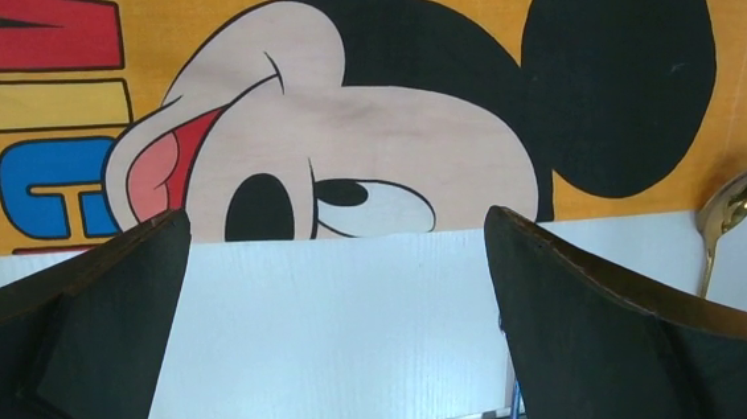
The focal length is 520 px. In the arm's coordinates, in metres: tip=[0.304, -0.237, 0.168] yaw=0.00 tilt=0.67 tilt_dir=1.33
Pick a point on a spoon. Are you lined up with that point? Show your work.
Spoon: pixel (726, 209)
Spot straight below the gripper: (288, 131)
Gap right in the image: about 0.295 m
Gap up in the image: about -0.063 m
Image right, in the arm's axes = (cos(yaw), sin(yaw)) = (cos(0.00), sin(0.00)) = (1.000, 0.000)
Image up, in the arm's axes = (-sin(yaw), cos(yaw)) = (0.000, 1.000)
Move = gap right * image right + gap up * image up = 0.295 * (1.000, 0.000) + (-0.063) * (0.000, 1.000) = (0.295, -0.063) m
New position = tip + move = (0.304, -0.237) + (0.295, -0.063) = (0.599, -0.300) m
Distance to move = sqrt(0.295^2 + (-0.063)^2) = 0.302 m
Lined up (within 0.02 m)? 0.302 >= 0.02, so no
